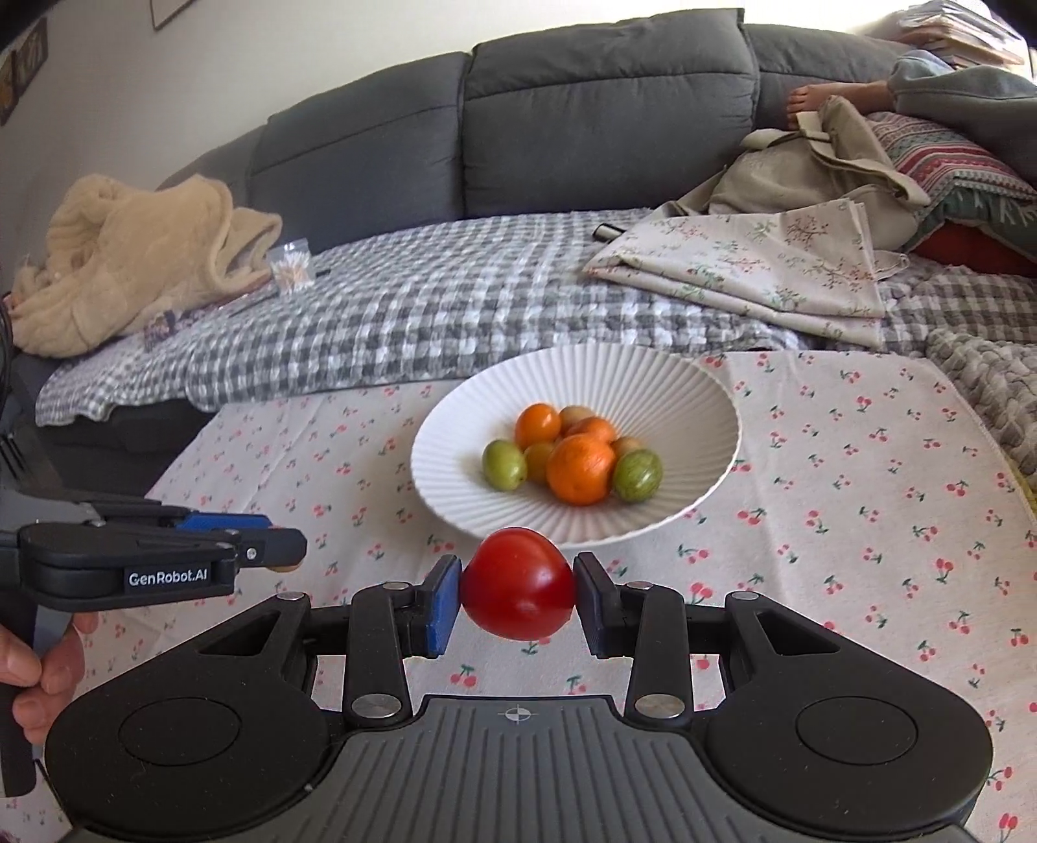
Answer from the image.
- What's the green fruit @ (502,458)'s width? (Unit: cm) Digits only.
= 2.8
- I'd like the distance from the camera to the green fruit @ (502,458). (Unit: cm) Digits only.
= 29.8
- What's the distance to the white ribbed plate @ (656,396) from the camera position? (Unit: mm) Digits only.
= 342
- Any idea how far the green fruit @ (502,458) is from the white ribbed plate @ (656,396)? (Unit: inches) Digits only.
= 5.0
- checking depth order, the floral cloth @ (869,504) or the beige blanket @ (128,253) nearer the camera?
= floral cloth
